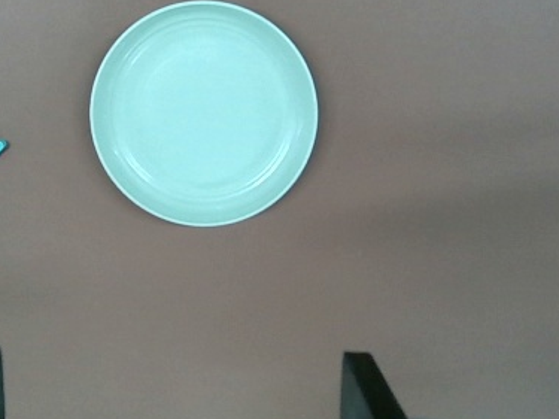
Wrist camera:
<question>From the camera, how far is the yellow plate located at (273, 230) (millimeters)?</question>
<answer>I don't see the yellow plate anywhere in the frame.</answer>
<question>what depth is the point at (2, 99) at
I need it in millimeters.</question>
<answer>Around 495 millimeters</answer>
